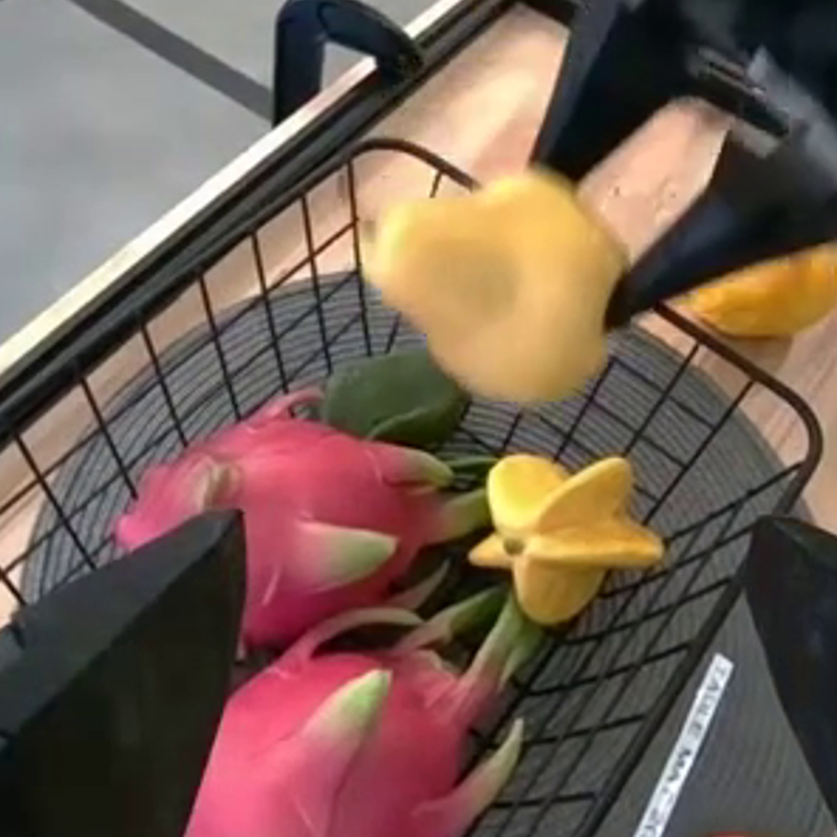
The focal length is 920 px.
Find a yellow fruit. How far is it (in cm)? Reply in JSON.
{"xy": [493, 264], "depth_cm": 26.5}
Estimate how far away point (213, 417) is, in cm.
44.7
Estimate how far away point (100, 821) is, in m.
0.069
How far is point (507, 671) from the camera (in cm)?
35.8
